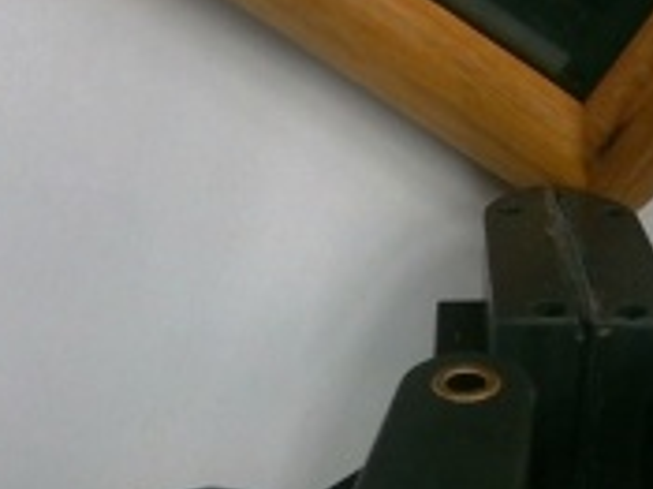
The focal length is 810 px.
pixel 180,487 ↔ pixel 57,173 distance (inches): 1.6
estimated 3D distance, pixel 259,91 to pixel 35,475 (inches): 2.2
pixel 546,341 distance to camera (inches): 2.8
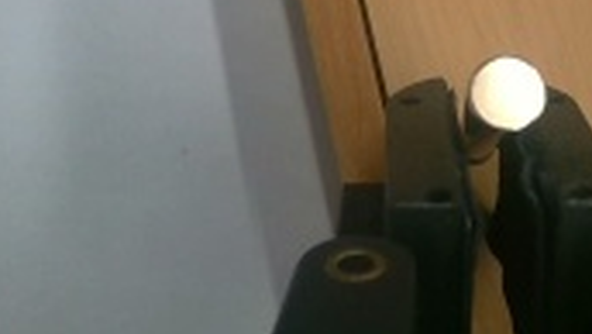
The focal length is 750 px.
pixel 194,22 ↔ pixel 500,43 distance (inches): 2.1
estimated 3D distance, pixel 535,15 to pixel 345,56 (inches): 1.1
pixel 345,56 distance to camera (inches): 4.0
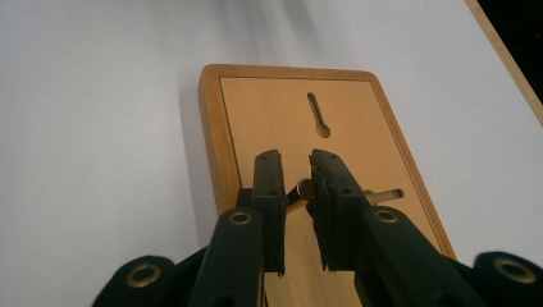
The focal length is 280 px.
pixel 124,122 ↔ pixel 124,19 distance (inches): 2.7
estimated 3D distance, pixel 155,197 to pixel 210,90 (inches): 2.4
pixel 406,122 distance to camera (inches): 8.8
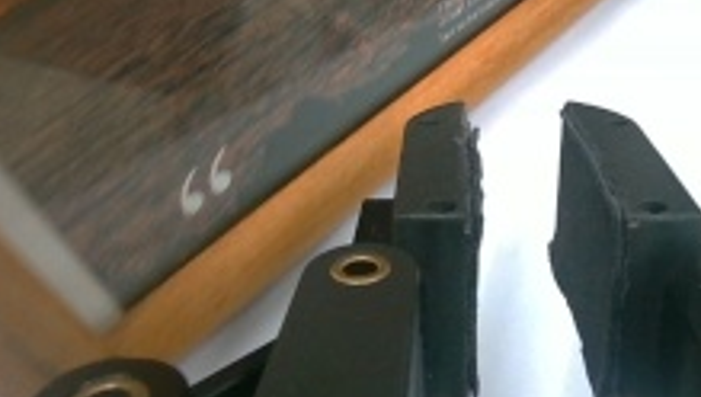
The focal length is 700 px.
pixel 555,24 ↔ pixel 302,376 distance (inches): 5.0
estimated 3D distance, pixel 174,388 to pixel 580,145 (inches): 2.3
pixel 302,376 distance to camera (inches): 2.5
